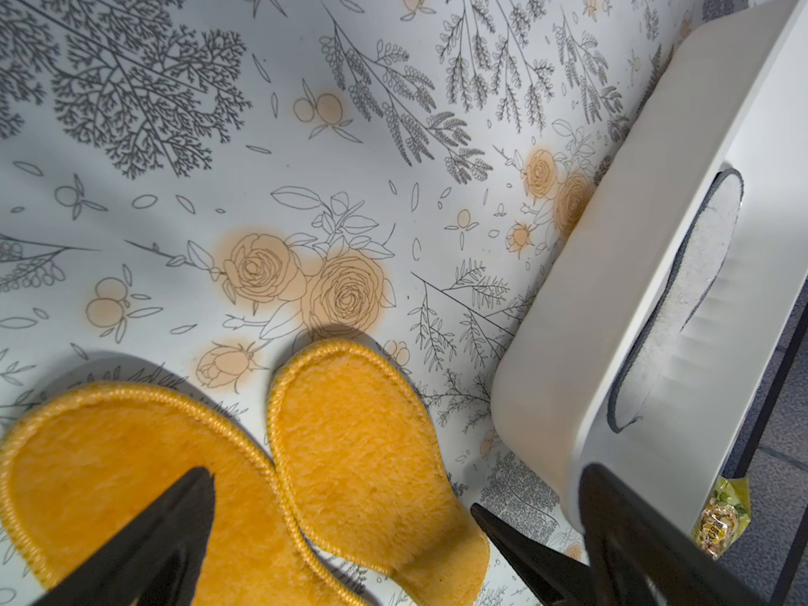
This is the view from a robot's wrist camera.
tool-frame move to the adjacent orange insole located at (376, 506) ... 1 cm to the left; 11 cm down; 7 cm forward
